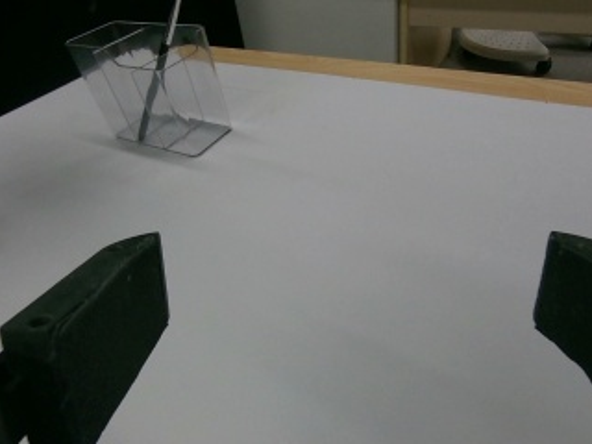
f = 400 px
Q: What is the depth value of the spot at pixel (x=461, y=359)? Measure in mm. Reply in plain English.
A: As far as I can tell, the spot at pixel (x=461, y=359) is 199 millimetres from the camera.
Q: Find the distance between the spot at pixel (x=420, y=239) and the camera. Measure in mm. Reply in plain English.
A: The depth of the spot at pixel (x=420, y=239) is 264 millimetres.
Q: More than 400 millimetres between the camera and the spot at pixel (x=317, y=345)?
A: Nope
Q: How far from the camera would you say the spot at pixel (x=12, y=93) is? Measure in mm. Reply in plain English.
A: Along the camera's viewing axis, the spot at pixel (x=12, y=93) is 995 millimetres out.
